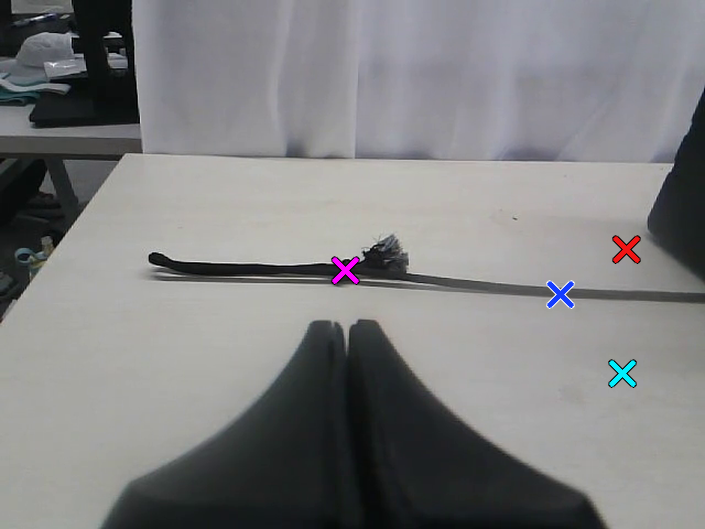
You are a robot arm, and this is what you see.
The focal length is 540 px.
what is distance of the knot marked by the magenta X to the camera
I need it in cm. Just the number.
46.2

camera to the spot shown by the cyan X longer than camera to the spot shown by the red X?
Nope

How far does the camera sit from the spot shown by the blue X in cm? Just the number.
46.1

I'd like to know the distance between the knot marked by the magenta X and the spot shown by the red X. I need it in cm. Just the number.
27.8

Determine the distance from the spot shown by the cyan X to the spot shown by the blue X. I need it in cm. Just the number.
9.1

